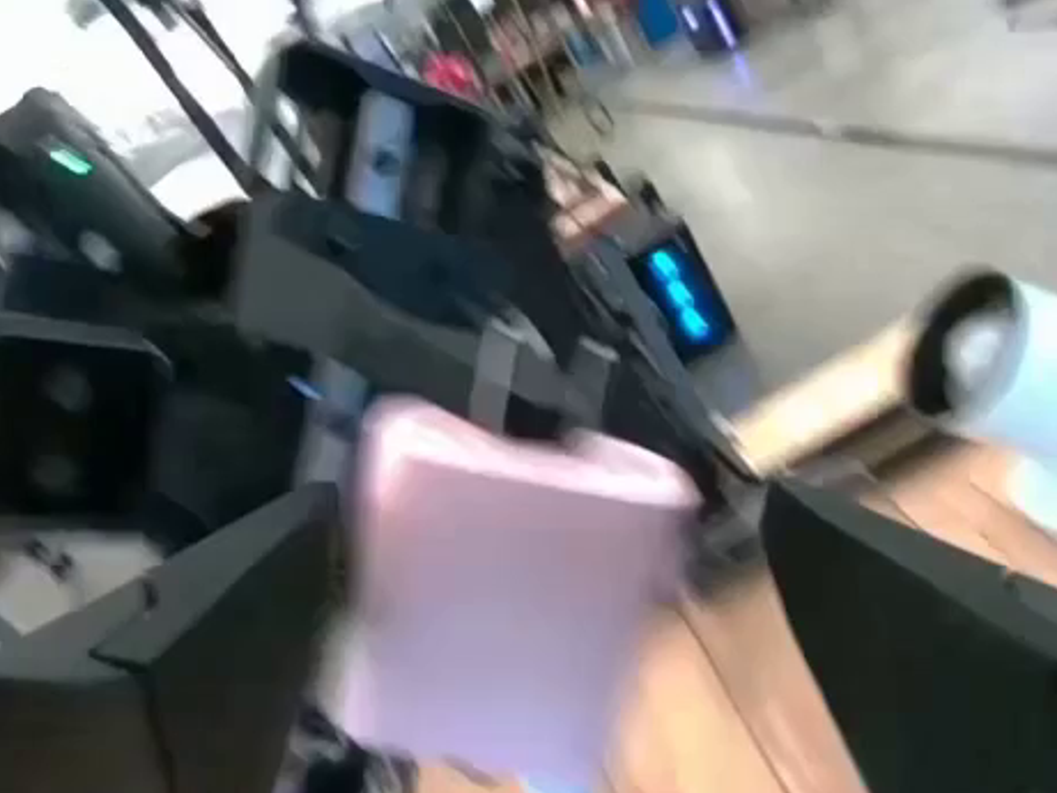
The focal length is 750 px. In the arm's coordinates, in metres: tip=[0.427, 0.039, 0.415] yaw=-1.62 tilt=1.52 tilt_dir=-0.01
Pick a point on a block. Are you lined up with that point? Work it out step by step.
Block: at (515, 578)
Spot straight below the gripper: (560, 514)
Error right in the image ≈ -0.007 m
Error up in the image ≈ -0.013 m
Image right, in the arm's axes = (cos(yaw), sin(yaw)) = (cos(-1.62), sin(-1.62)) = (-0.049, -0.999)
Image up, in the arm's axes = (-sin(yaw), cos(yaw)) = (0.999, -0.049)
Move = error right · image right + error up · image up = -0.007 · (-0.049, -0.999) + (-0.013) · (0.999, -0.049) = (-0.013, 0.008) m
Goal = tip + move = (0.427, 0.039) + (-0.013, 0.008) = (0.414, 0.047) m
Distance to move = √((-0.013)² + 0.008²) = 0.015 m
Lined up (within 0.02 m)? 0.015 < 0.02, so yes
